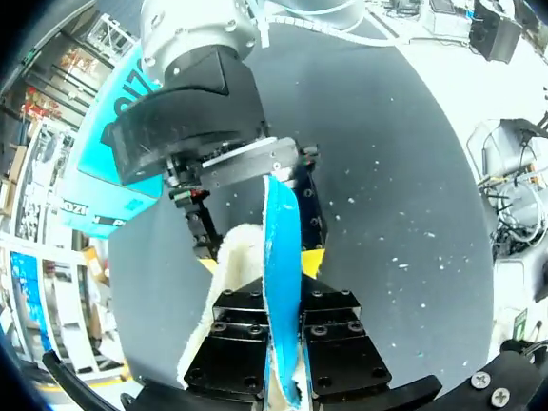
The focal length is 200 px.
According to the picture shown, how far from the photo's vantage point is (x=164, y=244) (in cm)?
26.6

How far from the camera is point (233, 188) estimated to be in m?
0.229

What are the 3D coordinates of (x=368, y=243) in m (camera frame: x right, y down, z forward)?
(0.082, 0.033, 0.159)

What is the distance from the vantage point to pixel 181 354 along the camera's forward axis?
0.216 metres

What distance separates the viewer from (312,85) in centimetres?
21.8

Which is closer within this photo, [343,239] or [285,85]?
[343,239]

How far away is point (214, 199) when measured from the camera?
0.239 metres

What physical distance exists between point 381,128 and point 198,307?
29.5 cm

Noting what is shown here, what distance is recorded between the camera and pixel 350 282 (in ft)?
0.518

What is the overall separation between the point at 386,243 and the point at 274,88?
0.233 m

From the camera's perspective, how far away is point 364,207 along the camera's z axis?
167 mm

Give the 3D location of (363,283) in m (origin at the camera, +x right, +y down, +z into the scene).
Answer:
(0.077, 0.069, 0.153)

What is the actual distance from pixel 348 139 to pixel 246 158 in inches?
4.60

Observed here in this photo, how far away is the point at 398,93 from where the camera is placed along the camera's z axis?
171mm

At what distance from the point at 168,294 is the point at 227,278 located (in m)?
0.166

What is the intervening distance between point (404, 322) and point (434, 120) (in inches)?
8.09

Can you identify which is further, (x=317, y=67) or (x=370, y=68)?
(x=317, y=67)

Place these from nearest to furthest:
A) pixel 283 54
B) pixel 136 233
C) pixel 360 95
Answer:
pixel 360 95, pixel 283 54, pixel 136 233

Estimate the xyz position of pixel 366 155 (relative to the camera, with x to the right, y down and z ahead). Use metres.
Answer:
(0.089, -0.048, 0.175)

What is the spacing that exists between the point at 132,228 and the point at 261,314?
0.362 meters

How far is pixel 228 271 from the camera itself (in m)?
0.154

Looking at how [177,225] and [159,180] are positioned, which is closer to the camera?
[177,225]

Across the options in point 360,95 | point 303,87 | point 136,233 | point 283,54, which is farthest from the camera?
point 136,233
